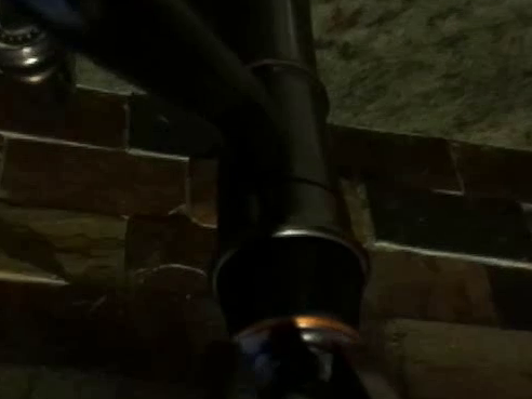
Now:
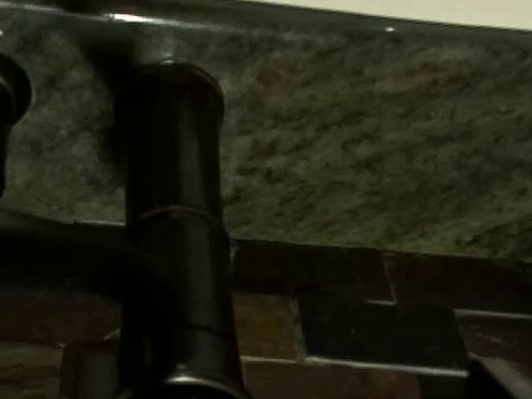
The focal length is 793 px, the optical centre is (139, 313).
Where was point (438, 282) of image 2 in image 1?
[505, 176]
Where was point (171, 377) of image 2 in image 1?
[281, 231]
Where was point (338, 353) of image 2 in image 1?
[408, 239]
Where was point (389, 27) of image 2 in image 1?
out of view
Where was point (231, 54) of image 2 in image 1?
out of view
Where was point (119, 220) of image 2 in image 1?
hidden
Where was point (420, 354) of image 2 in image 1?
[488, 245]
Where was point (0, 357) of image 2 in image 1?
[62, 226]
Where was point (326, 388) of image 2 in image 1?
[395, 274]
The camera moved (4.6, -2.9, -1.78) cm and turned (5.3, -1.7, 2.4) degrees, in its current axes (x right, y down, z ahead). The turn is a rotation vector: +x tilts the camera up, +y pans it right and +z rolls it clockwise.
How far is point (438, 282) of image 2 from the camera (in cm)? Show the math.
Same point in image 1: (505, 176)
Lens distortion: small
Without the rotation = (505, 176) rotated by (-5.3, 1.7, -2.4) degrees = (525, 234)
Shift in x = 525 - 438 = 87 px
Pixels from centre = 525 - 139 = 386 px
Depth = (focal length * move right - pixels from centre * move ahead) / shift = (793 * 4.6 - 386 * (-1.78)) / 87 = (3647.8 - (-687.08)) / 87 = 4334.88 / 87 = 49.8 cm
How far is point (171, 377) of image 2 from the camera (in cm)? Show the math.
Same point in image 1: (281, 231)
Lens distortion: small
Without the rotation = (281, 231) rotated by (-5.3, 1.7, -2.4) degrees = (303, 298)
Shift in x = 303 - 171 = 132 px
Pixels from centre = 303 - 139 = 164 px
Depth = (focal length * move right - pixels from centre * move ahead) / shift = (793 * 4.6 - 164 * (-1.78)) / 132 = (3647.8 - (-291.92)) / 132 = 3939.72 / 132 = 29.8 cm
